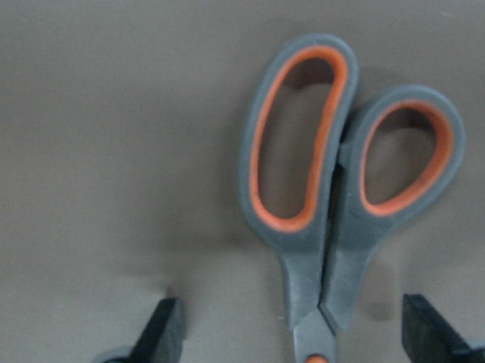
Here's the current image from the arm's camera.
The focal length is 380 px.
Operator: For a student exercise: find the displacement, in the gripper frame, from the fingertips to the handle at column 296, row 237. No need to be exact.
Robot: 0.00 m to the right, 0.04 m up, 0.02 m back
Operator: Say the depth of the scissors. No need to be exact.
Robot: approximately 0.14 m
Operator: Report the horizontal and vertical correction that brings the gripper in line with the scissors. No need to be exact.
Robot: 0.01 m to the right, 0.03 m up
